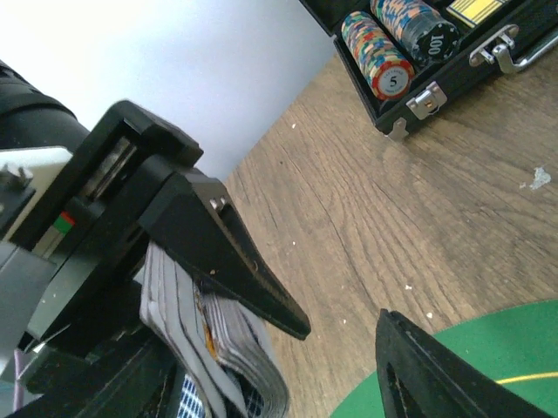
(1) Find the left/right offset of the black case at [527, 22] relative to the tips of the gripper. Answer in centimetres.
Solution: right 17.5 cm
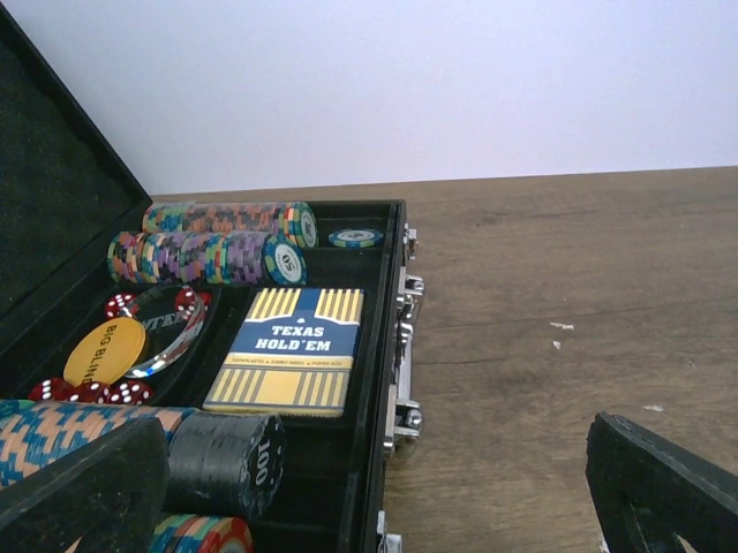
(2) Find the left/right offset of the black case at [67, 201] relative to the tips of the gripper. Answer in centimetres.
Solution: left 21.1 cm
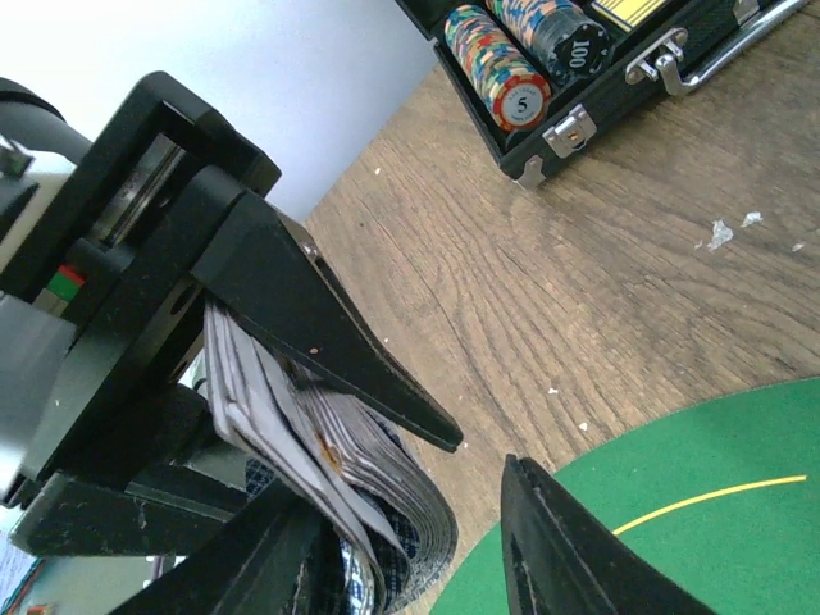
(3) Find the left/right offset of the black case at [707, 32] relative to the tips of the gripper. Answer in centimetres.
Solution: right 15.8 cm
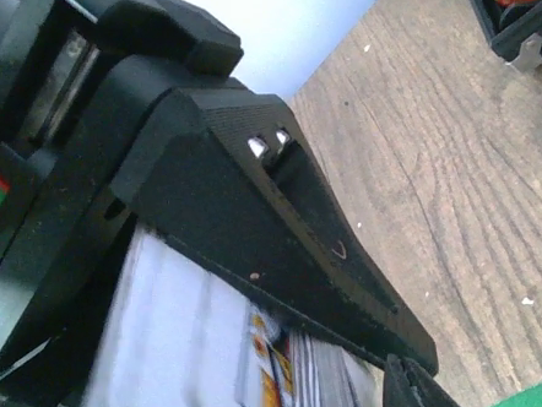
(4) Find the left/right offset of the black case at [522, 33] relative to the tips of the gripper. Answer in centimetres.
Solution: right 11.3 cm
